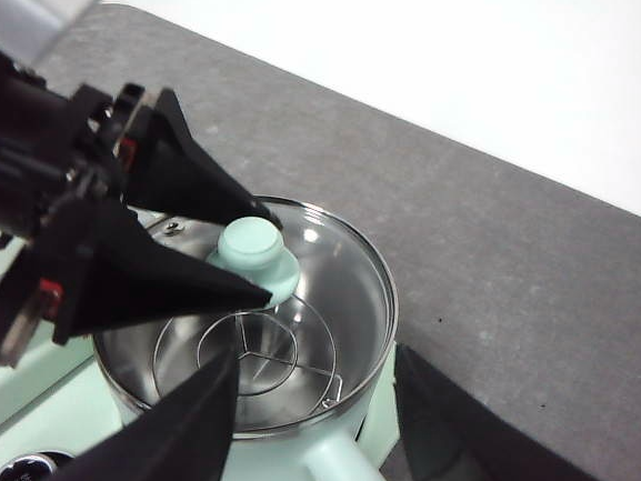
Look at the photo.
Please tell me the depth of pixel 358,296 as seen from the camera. 29.6 centimeters from the camera.
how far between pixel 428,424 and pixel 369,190 About 49.5 centimeters apart.
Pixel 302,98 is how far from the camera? Close to 72.4 centimeters.
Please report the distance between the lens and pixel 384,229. It's about 53.3 centimeters away.
